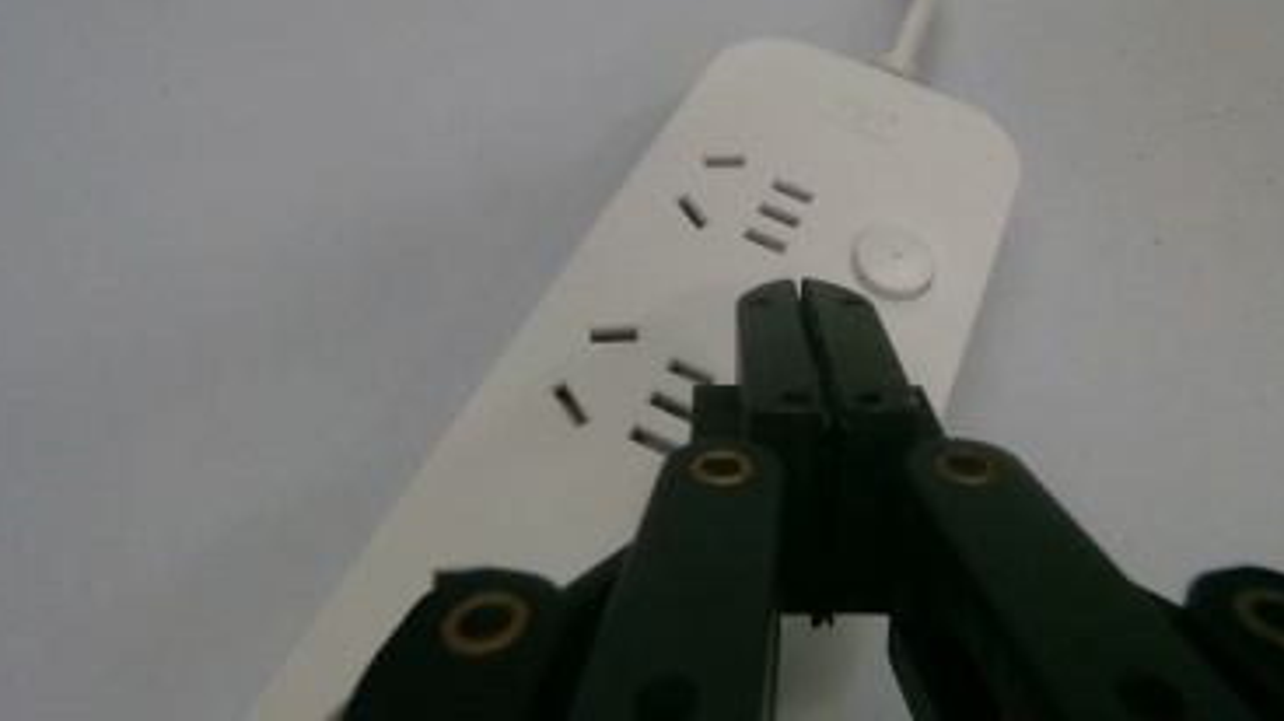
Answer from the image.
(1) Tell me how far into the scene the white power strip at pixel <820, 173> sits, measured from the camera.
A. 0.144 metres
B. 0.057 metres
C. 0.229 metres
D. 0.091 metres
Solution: A.
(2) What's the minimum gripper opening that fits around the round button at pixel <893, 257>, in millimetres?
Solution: 14 millimetres.
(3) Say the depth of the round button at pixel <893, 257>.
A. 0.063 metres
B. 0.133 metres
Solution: B.
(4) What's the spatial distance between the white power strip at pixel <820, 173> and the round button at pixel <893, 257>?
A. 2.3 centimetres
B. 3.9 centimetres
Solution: A.
